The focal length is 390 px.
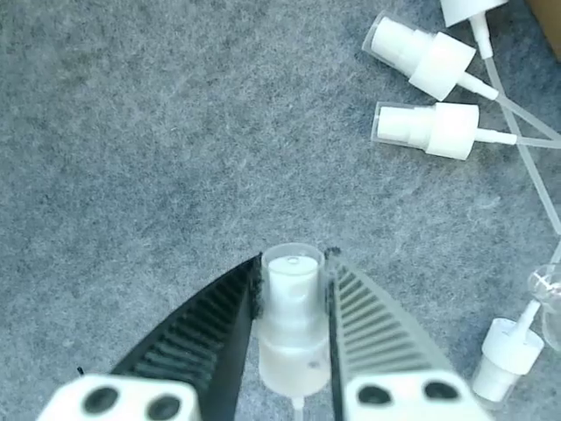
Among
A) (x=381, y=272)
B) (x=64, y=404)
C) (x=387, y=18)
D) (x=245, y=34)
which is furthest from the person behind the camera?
(x=381, y=272)

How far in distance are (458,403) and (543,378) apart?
0.595 feet

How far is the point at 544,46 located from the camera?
0.166 m

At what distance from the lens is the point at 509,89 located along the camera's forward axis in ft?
0.568

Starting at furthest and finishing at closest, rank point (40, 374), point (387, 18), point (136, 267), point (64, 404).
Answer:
point (40, 374)
point (136, 267)
point (387, 18)
point (64, 404)

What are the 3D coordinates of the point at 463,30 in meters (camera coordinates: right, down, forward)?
(0.078, -0.077, 0.169)

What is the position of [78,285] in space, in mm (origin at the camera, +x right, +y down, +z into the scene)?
(-120, 45, 237)

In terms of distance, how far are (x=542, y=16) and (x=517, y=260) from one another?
0.108 m

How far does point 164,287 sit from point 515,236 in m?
0.186

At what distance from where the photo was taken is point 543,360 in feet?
0.672

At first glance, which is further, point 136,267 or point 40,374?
point 40,374

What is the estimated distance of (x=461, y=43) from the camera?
0.156m

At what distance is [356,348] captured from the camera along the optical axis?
89 millimetres

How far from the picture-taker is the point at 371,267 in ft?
0.679

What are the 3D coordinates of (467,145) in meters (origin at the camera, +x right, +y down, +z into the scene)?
(0.076, -0.026, 0.162)

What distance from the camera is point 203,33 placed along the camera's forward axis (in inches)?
7.33

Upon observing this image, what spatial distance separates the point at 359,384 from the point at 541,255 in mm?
160

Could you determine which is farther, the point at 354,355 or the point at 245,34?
the point at 245,34

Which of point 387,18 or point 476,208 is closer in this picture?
point 387,18

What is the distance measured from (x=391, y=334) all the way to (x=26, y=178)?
0.218m

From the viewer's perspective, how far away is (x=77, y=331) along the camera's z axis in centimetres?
24.7

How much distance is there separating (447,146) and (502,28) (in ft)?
0.183

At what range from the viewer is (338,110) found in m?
0.187
